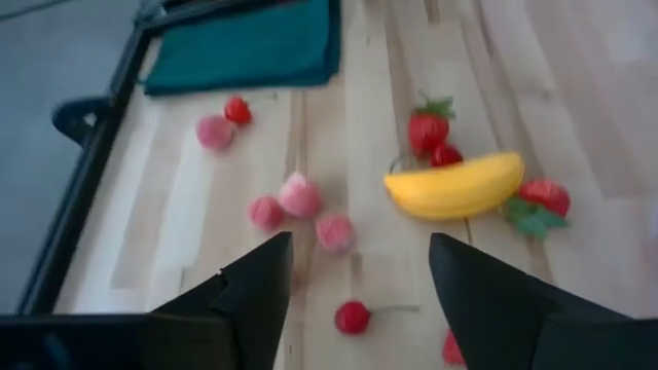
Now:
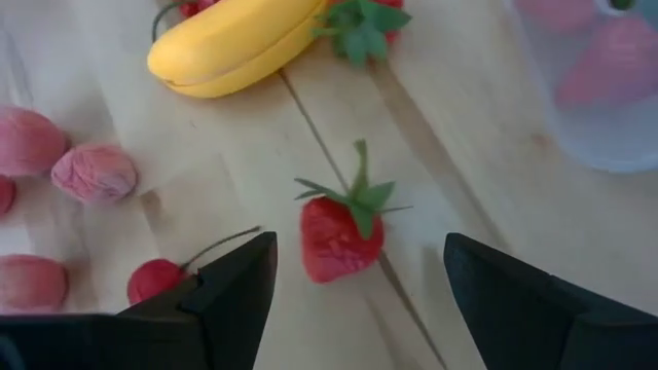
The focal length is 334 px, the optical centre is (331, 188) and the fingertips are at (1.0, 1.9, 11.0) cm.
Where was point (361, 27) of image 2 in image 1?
[531, 216]
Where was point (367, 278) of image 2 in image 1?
out of view
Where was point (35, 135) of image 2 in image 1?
[313, 197]
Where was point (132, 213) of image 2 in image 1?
[343, 261]
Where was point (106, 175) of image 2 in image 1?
[344, 238]
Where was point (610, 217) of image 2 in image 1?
out of view
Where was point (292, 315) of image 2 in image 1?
out of view
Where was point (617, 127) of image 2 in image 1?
out of view
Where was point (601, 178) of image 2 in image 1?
out of view
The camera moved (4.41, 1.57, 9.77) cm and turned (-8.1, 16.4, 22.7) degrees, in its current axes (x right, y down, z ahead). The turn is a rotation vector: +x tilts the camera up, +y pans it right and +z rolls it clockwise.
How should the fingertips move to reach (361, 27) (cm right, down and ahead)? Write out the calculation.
Same point in image 1: (531, 216)
Lens distortion: small
Corrected for the turn = (531, 216) rotated by (8.1, -16.4, -22.7) degrees = (408, 115)
Parallax in y = 115 - 27 = 88 px
Pixels from centre = 115 - 188 = -73 px
Depth = (focal length * move down - pixels from centre * move ahead) / parallax = (334 * 1.57 - (-73) * 9.77) / 88 = (524.38 - (-713.21)) / 88 = 1237.59 / 88 = 14.1 cm
Right of the camera = (x - centre x) * depth / focal length = (361 - 331) * 14.1 / 334 = 1.3 cm
Down from the camera = (y - centre y) * depth / focal length = (27 - 188) * 14.1 / 334 = -6.8 cm
From the fingertips = (right, down, depth) - fingertips = (1.3, -6.8, 14.1) - (1.0, 1.9, 11.0) = (0.3, -8.7, 3.1) cm
Would closing now pinch that exact spot? no
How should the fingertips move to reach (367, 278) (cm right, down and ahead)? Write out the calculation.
Same point in image 1: out of view, so can't triangulate
Depth by eye: about 13.2 cm
Right of the camera = (x - centre x) * depth / focal length = (367 - 331) * 13.2 / 334 = 1.4 cm
Down from the camera = (y - centre y) * depth / focal length = (278 - 188) * 13.2 / 334 = 3.6 cm
From the fingertips = (right, down, depth) - fingertips = (1.4, 3.6, 13.2) - (1.0, 1.9, 11.0) = (0.4, 1.7, 2.2) cm
Would closing now pinch that exact spot? no
